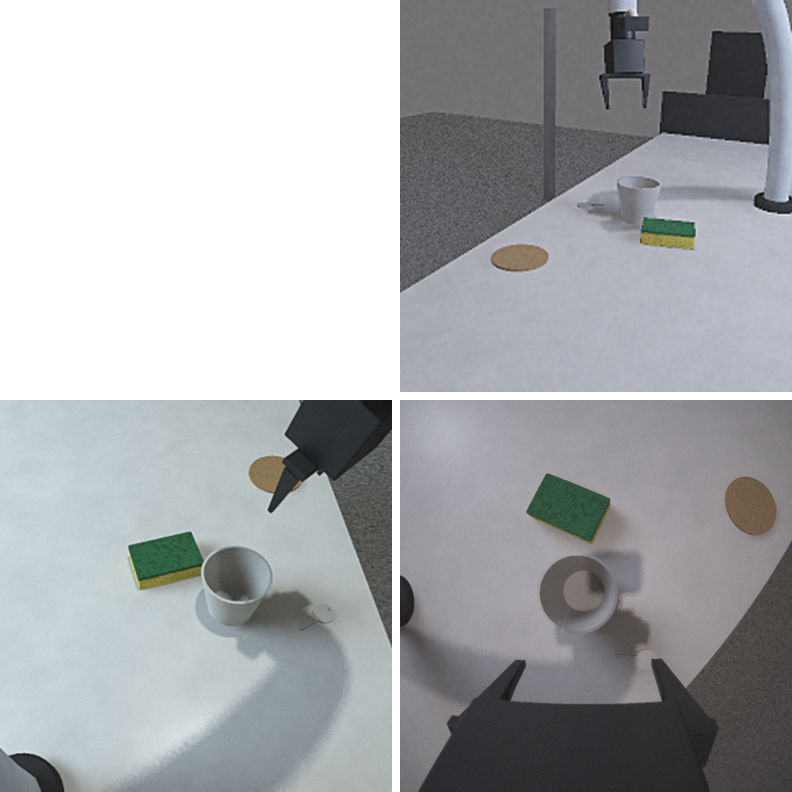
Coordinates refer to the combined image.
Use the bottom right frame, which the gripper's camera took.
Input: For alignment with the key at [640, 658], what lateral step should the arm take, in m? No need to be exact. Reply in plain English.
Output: The lateral move that lines the hand up with the key at [640, 658] is 0.06 meters to the right.
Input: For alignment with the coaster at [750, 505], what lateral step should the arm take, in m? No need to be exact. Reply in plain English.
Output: The lateral move that lines the hand up with the coaster at [750, 505] is 0.22 meters to the right.
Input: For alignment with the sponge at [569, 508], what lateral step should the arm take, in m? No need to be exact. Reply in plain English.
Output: The lateral move that lines the hand up with the sponge at [569, 508] is 0.03 meters to the left.
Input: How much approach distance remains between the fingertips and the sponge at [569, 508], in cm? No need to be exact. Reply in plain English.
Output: Looking down the gripper's axis, the fingertips are behind the sponge at [569, 508] by 21 centimeters.
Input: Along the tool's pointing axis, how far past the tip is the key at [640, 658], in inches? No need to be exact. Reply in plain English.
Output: The gripper's remaining advance to be level with the key at [640, 658] is 7 inches.
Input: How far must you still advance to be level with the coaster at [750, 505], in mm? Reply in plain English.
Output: Ignoring sideways offset, the coaster at [750, 505] is ahead of the fingertips along the approach axis by 235 millimeters.
